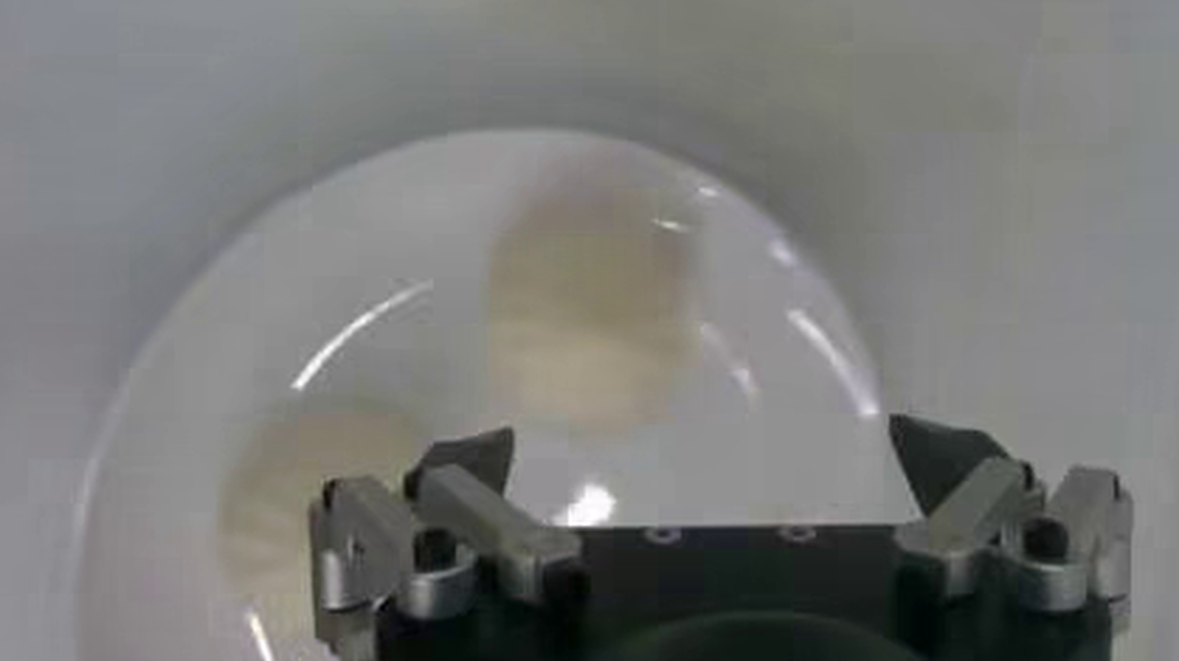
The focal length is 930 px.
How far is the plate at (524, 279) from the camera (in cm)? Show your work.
Real size ≈ 30.0 cm
Edge pixels: (83, 543), (817, 272)
Size in the image = √((817 − 83)² + (543 − 272)²) = 782 px
Depth = focal length × real size / size in the image = 930 × 30.0 / 782 = 35.7 cm
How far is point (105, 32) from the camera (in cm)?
33.4
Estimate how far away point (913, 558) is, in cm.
15.0
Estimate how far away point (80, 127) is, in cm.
33.0
